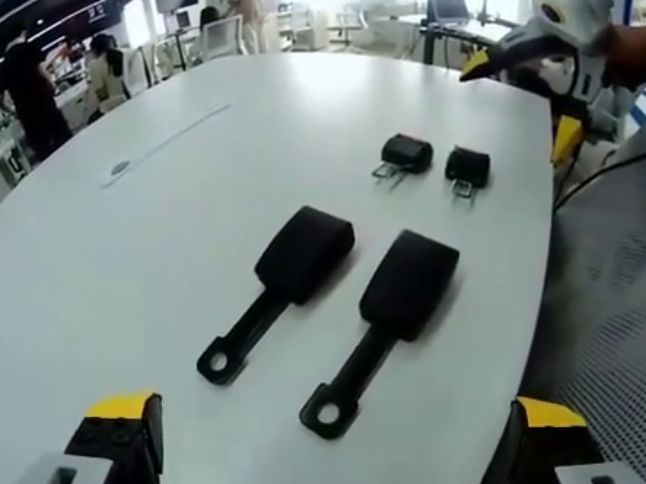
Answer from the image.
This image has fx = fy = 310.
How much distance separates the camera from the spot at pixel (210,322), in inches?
It's 8.5 inches away.
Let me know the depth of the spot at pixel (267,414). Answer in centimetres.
16.8 centimetres or so.
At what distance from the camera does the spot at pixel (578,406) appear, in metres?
Around 0.122 metres.
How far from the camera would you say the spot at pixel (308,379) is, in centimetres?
18.3 centimetres or so.
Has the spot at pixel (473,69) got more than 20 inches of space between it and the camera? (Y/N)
N
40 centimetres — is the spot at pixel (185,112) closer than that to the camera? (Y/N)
N
